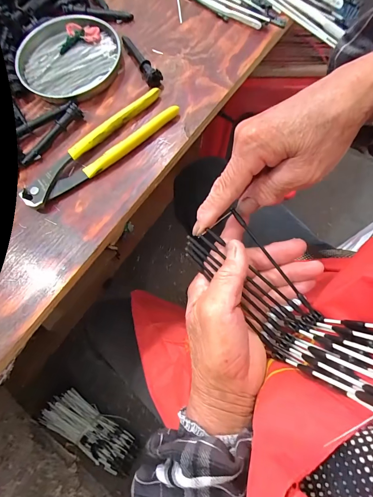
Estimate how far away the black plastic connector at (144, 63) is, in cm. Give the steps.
Edges: (126, 36), (158, 87)
True size ≈ 7.7 cm
Size in the image = sqrt((158 - 126)^2 + (87 - 36)^2) = 60 px
Focal length ≈ 270 px
Distance = focal length * true size / size in the image = 270 * 7.7 / 60 = 34.6 cm
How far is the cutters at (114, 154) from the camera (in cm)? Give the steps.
Edges: (32, 208), (173, 105)
True size ≈ 20.3 cm
Size in the image = sqrt((173 - 32)^2 + (208 - 105)^2) = 175 px
Distance = focal length * true size / size in the image = 270 * 20.3 / 175 = 31.3 cm
